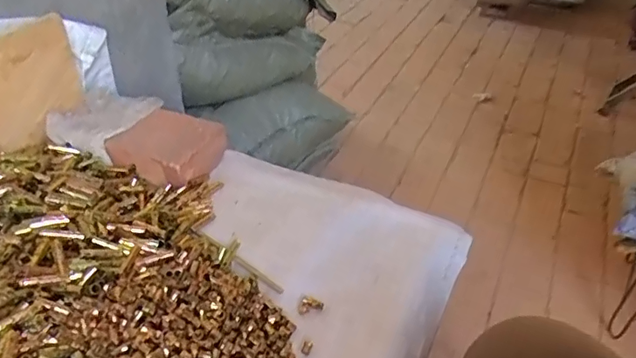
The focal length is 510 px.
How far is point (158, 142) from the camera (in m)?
0.693
